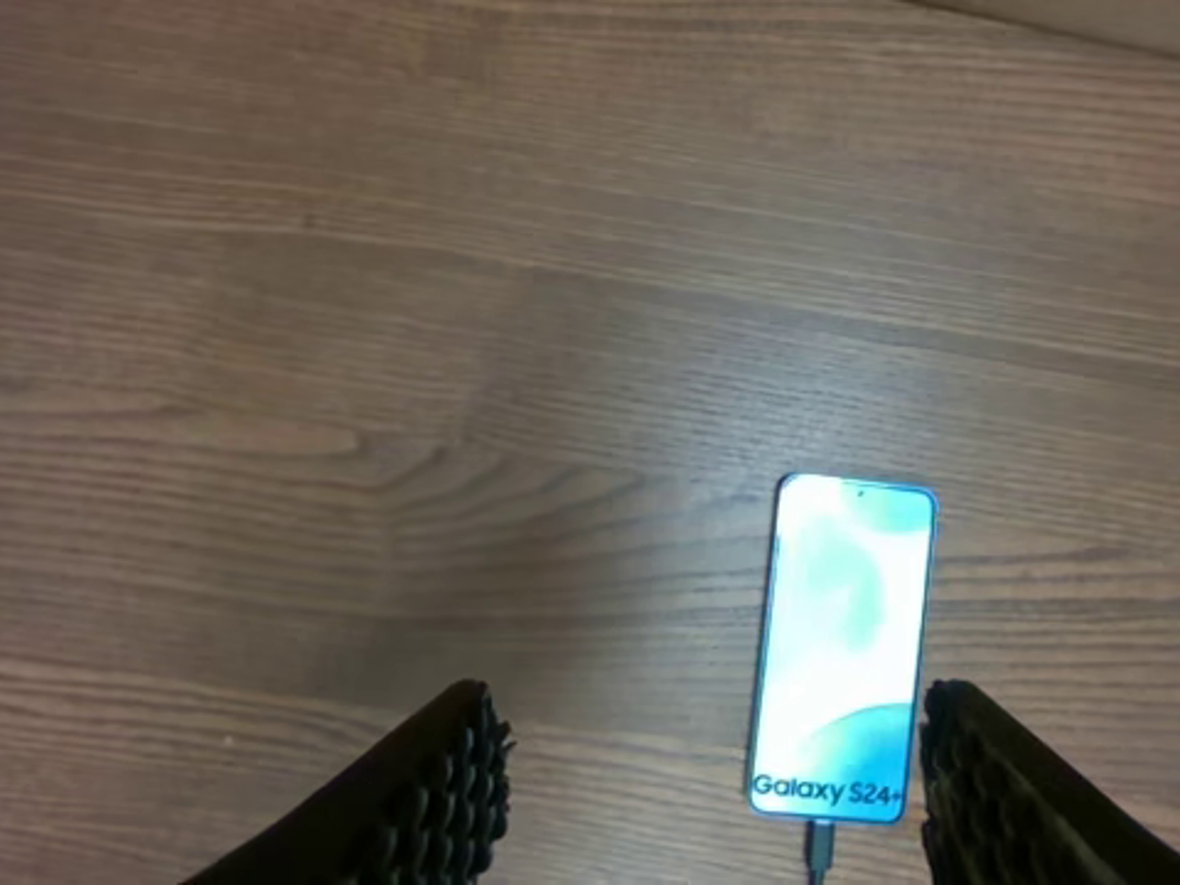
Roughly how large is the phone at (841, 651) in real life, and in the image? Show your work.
True size ≈ 15.8 cm
Edges: (823, 818), (860, 480)
Size in pixels = √((860 - 823)² + (818 - 480)²) = 340 px
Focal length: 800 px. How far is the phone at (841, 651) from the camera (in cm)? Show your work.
Distance = focal length · true size / size in pixels = 800 · 15.8 / 340 = 37.2 cm
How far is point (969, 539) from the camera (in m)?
0.390
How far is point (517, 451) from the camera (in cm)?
37.3
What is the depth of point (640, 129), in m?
0.385
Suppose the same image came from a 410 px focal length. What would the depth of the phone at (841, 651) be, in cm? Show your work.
Distance = focal length · true size / size in pixels = 410 · 15.8 / 340 = 19.1 cm
